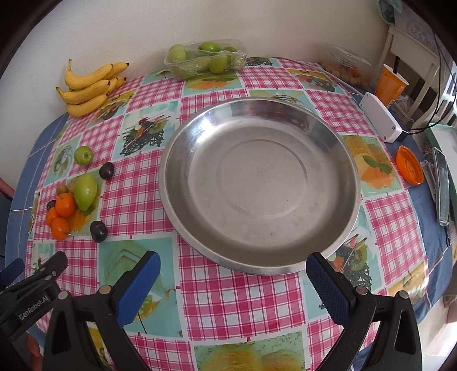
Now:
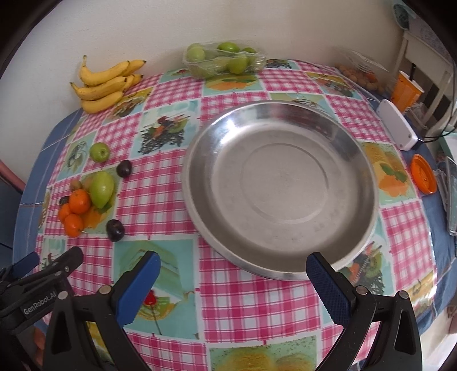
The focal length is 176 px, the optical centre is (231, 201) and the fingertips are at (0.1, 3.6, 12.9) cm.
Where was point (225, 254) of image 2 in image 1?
[203, 251]
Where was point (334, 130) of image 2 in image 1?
[311, 123]
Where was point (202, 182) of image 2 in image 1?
[178, 181]
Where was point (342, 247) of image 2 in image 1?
[323, 241]
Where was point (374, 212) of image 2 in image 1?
[356, 204]
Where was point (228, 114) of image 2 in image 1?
[204, 113]
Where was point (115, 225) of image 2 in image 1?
[98, 225]
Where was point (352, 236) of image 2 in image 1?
[333, 229]
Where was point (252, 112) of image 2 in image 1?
[227, 109]
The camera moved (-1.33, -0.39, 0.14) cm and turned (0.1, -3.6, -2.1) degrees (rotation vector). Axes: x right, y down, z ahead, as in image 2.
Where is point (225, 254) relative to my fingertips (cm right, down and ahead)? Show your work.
Match in image 1: (203, 251)
Lens distortion: too large to triangulate
Depth by eye ≈ 14.7 cm
Right of the camera ≈ -0.5 cm
Down from the camera ≈ 4.7 cm
Offset = (right, down, depth) − fingertips = (-0.5, 4.7, 14.7) − (0.1, 3.6, 12.9) = (-0.6, 1.1, 1.8) cm
If I closed now, would that point be between the fingertips? maybe
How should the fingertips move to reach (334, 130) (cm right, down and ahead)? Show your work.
Match in image 1: (311, 123)
Lens distortion: too large to triangulate
Depth by eye ≈ 20.8 cm
Right of the camera ≈ 14.9 cm
Down from the camera ≈ -10.2 cm
Offset = (right, down, depth) − fingertips = (14.9, -10.2, 20.8) − (0.1, 3.6, 12.9) = (14.8, -13.8, 7.9) cm
If I closed now, would that point be between the fingertips? no
